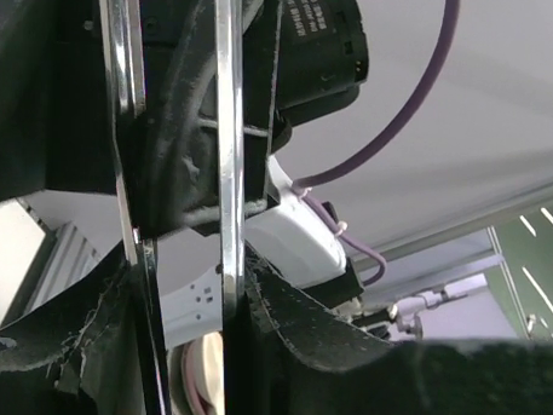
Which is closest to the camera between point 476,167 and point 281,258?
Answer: point 281,258
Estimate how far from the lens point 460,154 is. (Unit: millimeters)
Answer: 870
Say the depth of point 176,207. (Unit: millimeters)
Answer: 109
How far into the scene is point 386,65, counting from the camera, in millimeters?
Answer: 767
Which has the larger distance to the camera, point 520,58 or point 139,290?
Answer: point 520,58
